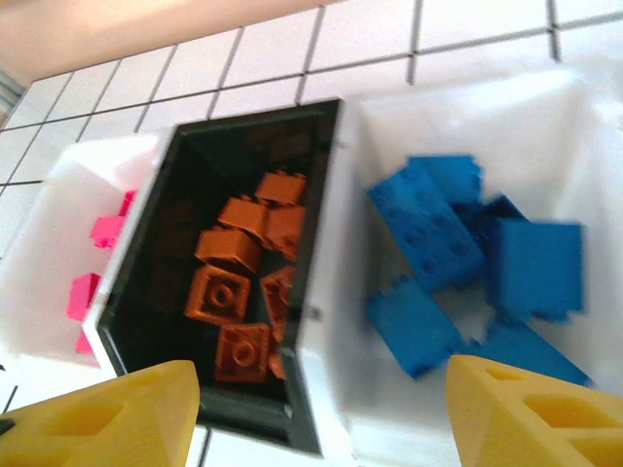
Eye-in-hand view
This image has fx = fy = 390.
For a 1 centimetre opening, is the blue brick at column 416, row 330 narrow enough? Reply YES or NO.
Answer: NO.
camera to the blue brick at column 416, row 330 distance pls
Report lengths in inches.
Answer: Around 7.3 inches.
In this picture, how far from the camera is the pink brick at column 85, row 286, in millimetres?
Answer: Around 291 millimetres.
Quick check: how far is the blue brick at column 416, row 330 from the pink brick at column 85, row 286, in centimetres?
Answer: Around 24.7 centimetres.
